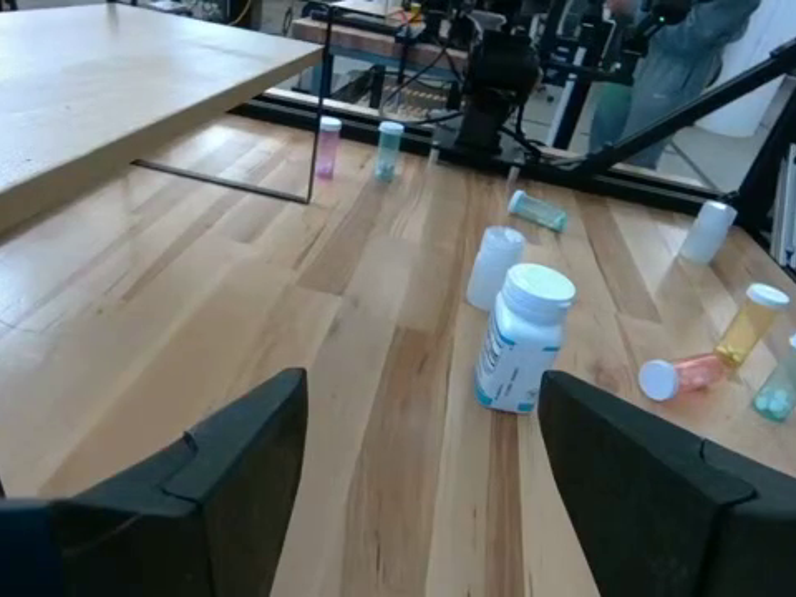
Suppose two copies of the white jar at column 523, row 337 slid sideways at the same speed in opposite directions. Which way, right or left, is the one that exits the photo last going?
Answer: left
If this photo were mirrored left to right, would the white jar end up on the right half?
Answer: no
